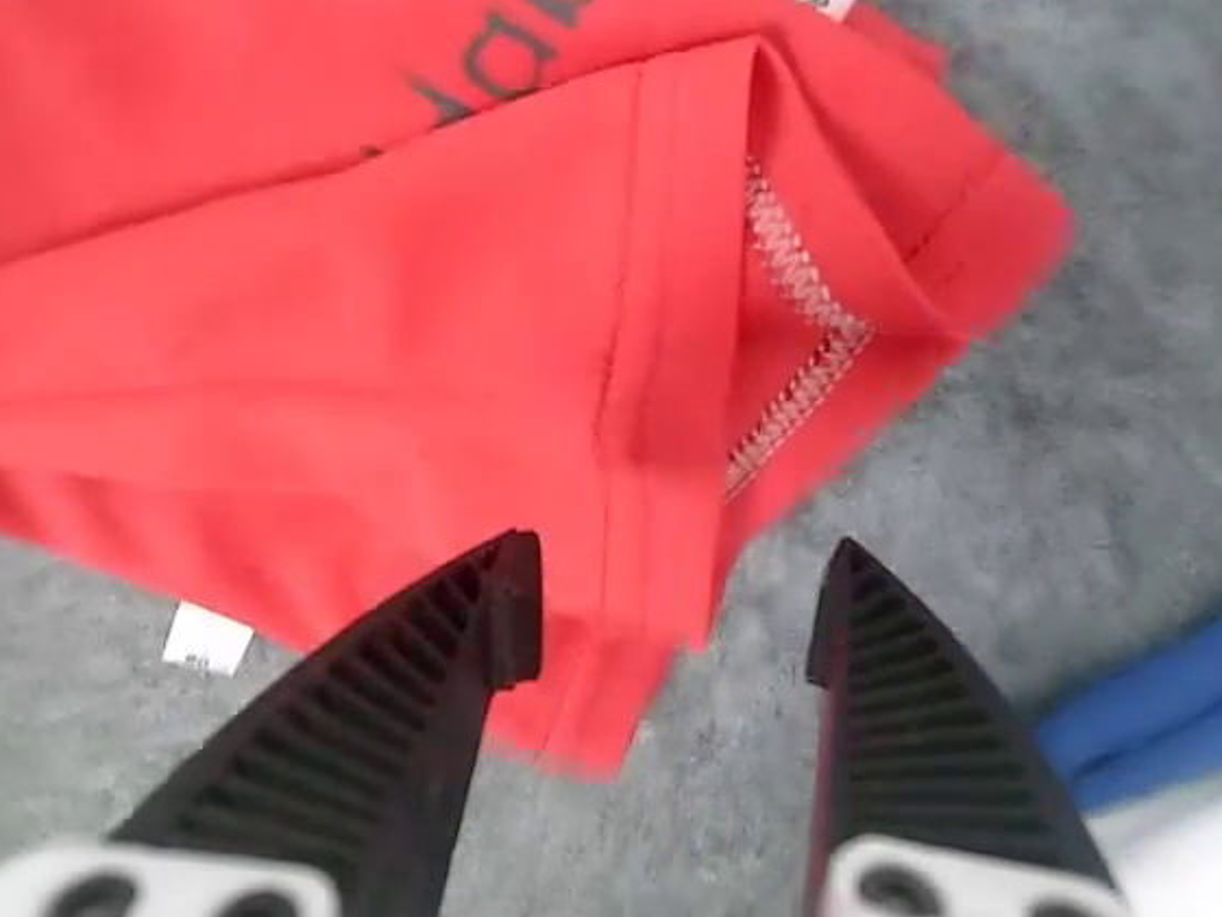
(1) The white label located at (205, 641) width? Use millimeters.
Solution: 16 millimetres
